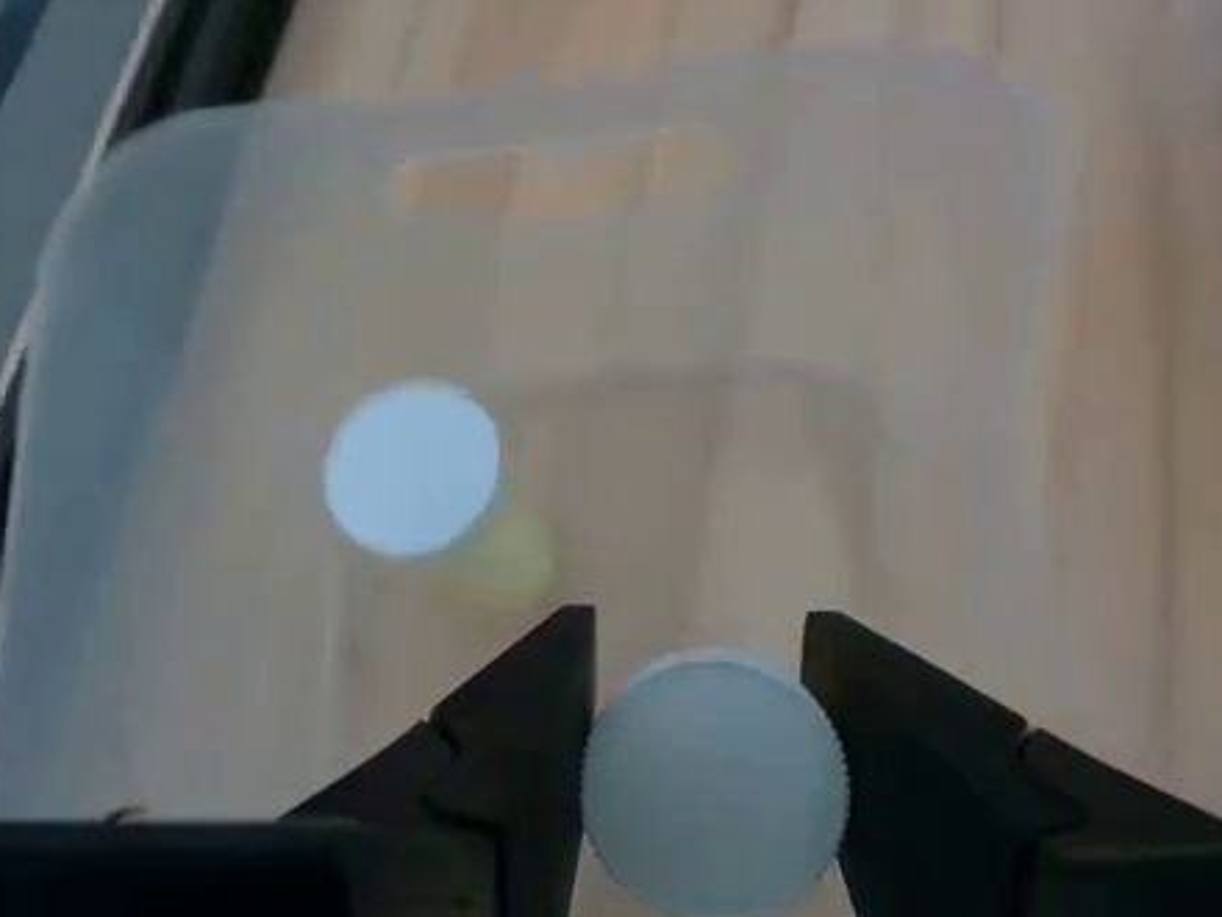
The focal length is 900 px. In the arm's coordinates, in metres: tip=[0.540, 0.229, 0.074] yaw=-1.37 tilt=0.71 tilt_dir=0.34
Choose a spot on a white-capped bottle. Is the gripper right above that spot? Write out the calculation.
White-capped bottle: at (709, 787)
Spot straight below the gripper: (717, 658)
Error right in the image ≈ 0.000 m
Error up in the image ≈ -0.016 m
Image right, in the arm's axes = (cos(yaw), sin(yaw)) = (cos(-1.37), sin(-1.37)) = (0.199, -0.980)
Image up, in the arm's axes = (-sin(yaw), cos(yaw)) = (0.980, 0.199)
Move = error right × image right + error up × image up = 0.000 × (0.199, -0.980) + (-0.016) × (0.980, 0.199) = (-0.016, -0.003) m
Target = tip + move = (0.540, 0.229) + (-0.016, -0.003) = (0.524, 0.226) m
Distance to move = √((-0.016)² + (-0.003)²) = 0.016 m
Lined up (within 0.02 m)? 0.016 < 0.02, so yes
